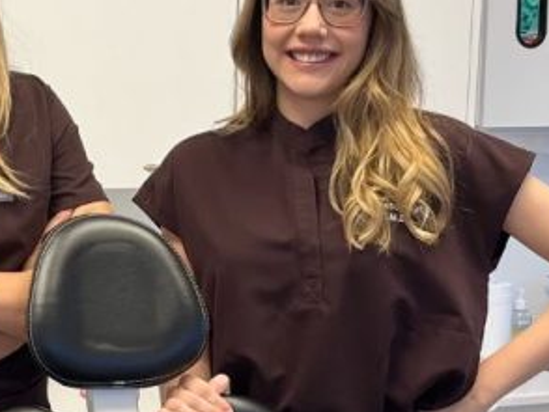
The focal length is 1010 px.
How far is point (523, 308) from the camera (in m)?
2.703
